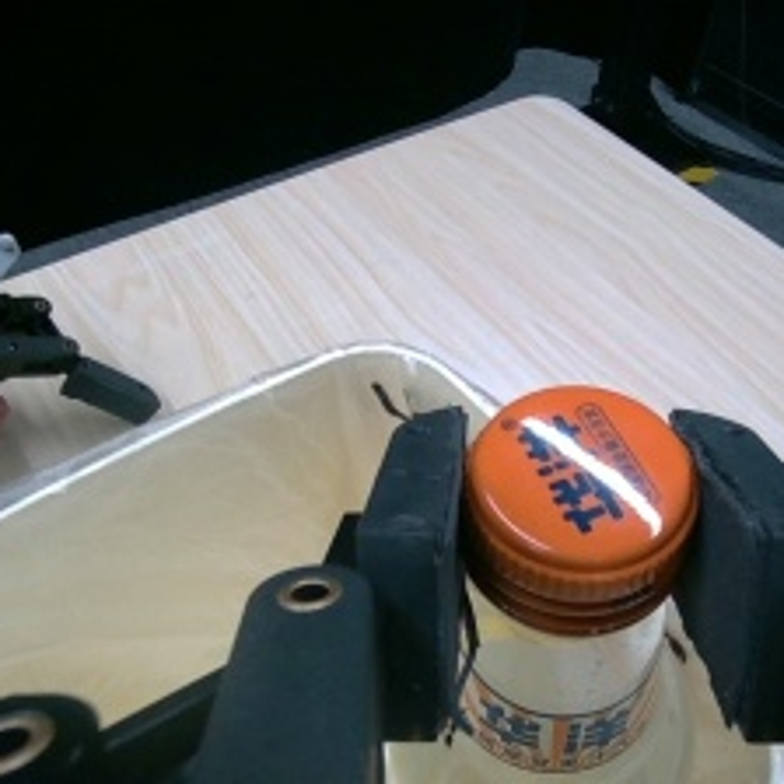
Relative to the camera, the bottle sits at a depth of 0.093 m.
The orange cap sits 0.086 m from the camera.
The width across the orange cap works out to 0.025 m.
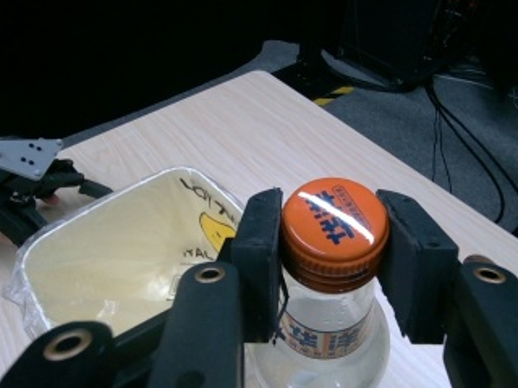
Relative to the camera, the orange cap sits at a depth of 0.085 m.
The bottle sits 0.085 m from the camera.
